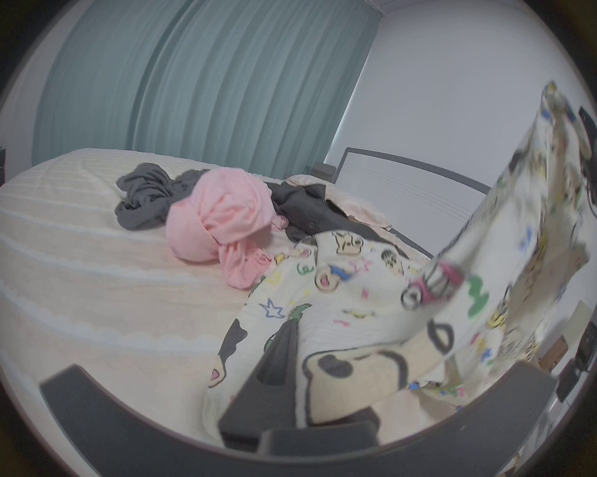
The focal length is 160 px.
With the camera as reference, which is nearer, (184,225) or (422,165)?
(184,225)

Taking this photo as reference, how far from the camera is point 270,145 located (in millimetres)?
1306

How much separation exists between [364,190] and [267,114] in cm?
102.1

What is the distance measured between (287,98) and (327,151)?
0.661m

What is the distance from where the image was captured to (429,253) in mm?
673

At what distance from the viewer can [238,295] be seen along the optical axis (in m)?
0.169

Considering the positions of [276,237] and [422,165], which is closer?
[276,237]

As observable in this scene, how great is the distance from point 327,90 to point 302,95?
11.08 inches

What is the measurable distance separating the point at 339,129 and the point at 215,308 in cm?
179.3

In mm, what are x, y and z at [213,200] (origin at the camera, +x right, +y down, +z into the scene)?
(-103, -47, 182)

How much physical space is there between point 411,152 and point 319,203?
0.927m

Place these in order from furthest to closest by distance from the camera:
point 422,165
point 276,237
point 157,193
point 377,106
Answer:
point 377,106 > point 422,165 > point 276,237 > point 157,193

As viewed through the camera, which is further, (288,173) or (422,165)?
(288,173)

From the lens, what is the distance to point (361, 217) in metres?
0.788

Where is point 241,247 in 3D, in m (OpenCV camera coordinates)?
(-0.070, 0.011, 0.197)

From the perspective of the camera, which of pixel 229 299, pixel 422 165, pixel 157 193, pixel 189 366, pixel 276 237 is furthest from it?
pixel 422 165

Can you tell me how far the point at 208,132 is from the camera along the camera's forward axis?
3.421 feet

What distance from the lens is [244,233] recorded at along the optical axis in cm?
19.5

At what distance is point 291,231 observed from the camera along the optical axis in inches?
14.32

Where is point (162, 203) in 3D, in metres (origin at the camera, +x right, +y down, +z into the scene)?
(-0.210, -0.053, 0.202)

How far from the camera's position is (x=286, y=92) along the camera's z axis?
42.69 inches

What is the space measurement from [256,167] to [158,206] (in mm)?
1316

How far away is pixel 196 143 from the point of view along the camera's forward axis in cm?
104.5
